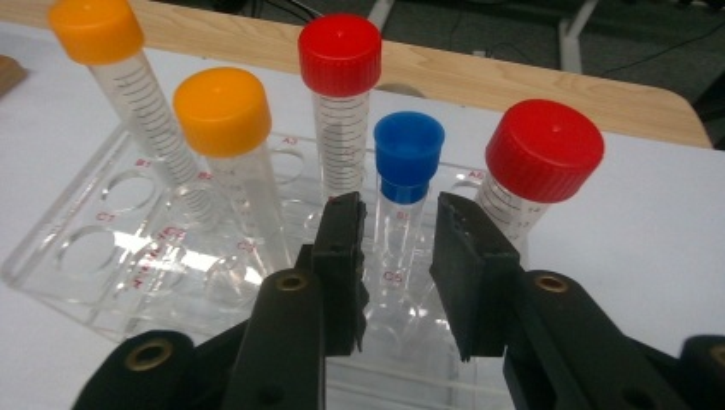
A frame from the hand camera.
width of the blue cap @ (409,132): 1.2 cm
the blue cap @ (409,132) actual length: 2.0 cm
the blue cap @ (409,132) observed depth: 7.3 cm
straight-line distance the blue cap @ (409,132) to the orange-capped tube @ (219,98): 4.4 cm
